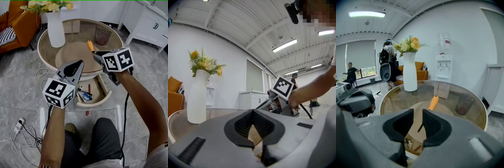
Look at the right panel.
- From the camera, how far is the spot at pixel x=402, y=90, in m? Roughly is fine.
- 0.34 m
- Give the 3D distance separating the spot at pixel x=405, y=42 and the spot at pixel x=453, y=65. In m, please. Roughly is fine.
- 1.10 m
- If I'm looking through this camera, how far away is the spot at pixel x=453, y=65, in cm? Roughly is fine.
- 93 cm
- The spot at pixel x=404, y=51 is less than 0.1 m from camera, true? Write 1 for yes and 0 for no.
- 0
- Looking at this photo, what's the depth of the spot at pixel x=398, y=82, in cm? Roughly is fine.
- 134 cm
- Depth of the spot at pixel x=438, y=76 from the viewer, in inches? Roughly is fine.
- 36 in
